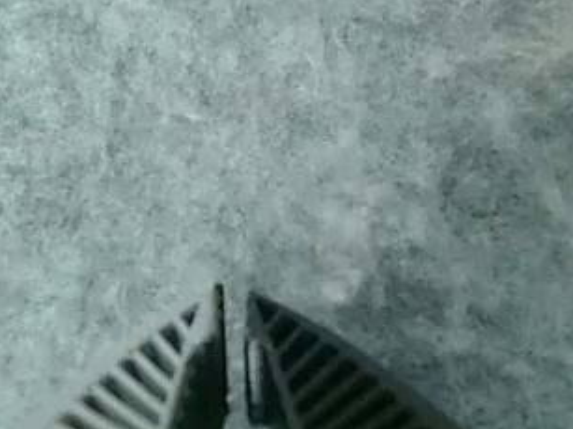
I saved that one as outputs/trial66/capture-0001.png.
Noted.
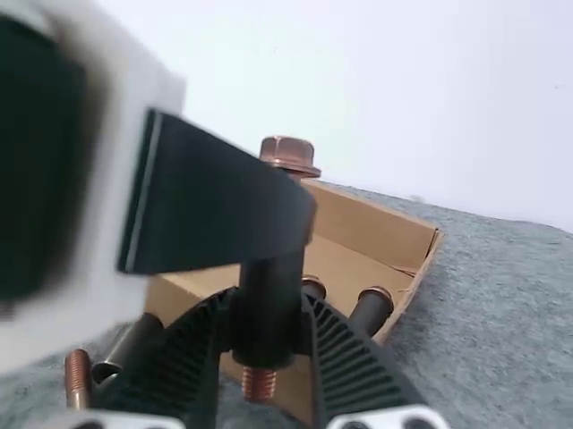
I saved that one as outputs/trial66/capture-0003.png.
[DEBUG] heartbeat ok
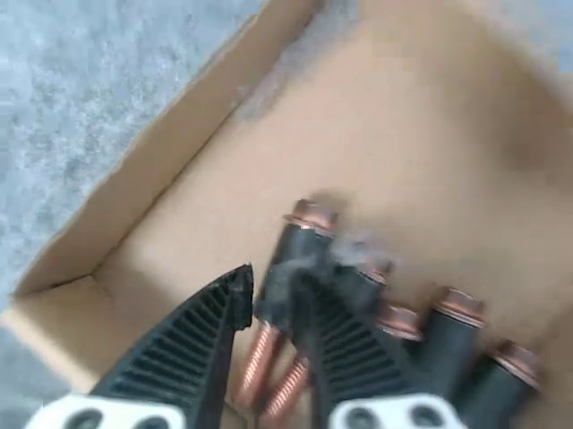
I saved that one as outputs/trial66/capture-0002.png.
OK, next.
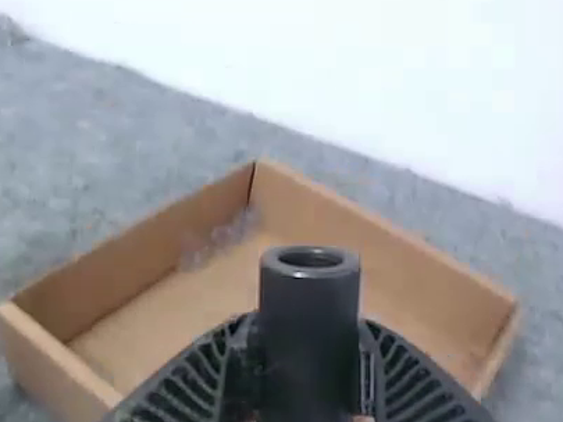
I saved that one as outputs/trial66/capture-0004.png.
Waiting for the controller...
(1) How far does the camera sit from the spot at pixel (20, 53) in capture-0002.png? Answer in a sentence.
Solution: The depth of the spot at pixel (20, 53) in capture-0002.png is 7.9 inches.
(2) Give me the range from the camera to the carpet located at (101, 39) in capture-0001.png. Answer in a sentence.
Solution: Measured from the camera, the carpet located at (101, 39) in capture-0001.png is 6.3 inches away.
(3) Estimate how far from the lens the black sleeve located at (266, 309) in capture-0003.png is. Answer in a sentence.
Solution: The black sleeve located at (266, 309) in capture-0003.png lies at roughly 4.6 inches from the camera.
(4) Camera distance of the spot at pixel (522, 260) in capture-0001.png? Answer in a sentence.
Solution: The distance from the camera to the spot at pixel (522, 260) in capture-0001.png is 5.8 inches.
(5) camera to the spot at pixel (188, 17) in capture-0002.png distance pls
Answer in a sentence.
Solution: Measured from the camera, the spot at pixel (188, 17) in capture-0002.png is 8.0 inches away.
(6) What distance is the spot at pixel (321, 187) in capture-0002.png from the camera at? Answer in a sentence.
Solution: The spot at pixel (321, 187) in capture-0002.png sits 7.9 inches from the camera.
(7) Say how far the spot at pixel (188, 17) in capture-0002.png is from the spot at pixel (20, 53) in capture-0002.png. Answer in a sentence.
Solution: The direct distance between the spot at pixel (188, 17) in capture-0002.png and the spot at pixel (20, 53) in capture-0002.png works out to 3.4 inches.
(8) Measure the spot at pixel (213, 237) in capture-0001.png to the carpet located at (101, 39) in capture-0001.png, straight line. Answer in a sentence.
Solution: The segment joining the spot at pixel (213, 237) in capture-0001.png and the carpet located at (101, 39) in capture-0001.png has a length of 1.8 inches.
